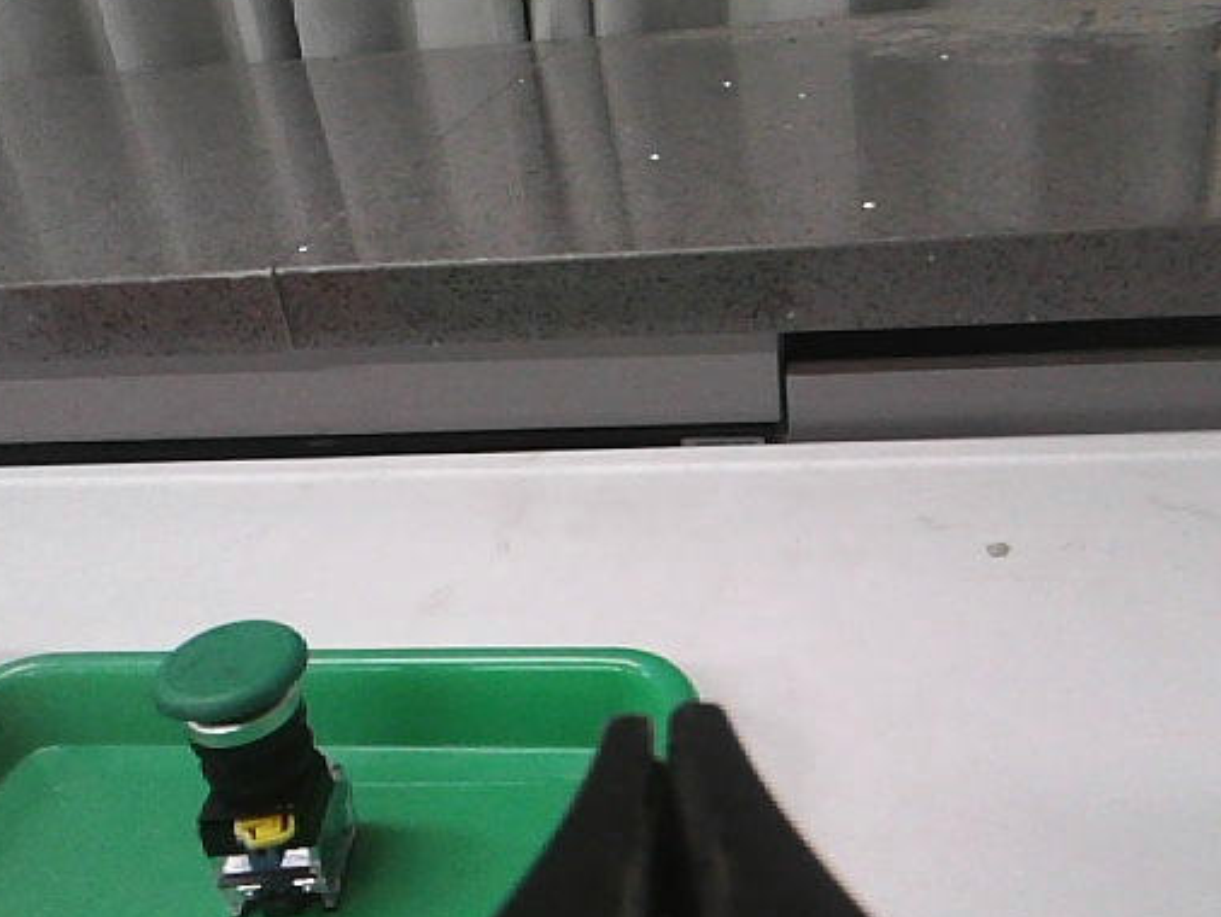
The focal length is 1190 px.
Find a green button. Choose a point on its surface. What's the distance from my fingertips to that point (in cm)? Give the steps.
Where the fingertips would meet: at (684, 802), depth ≈ 11.7 cm
Green button: at (240, 667), depth ≈ 30.3 cm
Ahead = object depth - fingertip depth = 30.3 - 11.7 = 18.6 cm
Right of the fingertips ≈ -10.8 cm
Down from the fingertips ≈ 1.6 cm
Straight-line distance = √(ahead² + right² + down²) = √(18.6² + (-10.8)² + 1.6²) = 21.6 cm
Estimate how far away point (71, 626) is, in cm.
47.9
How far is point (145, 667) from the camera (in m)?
0.400
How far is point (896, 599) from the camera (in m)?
0.437
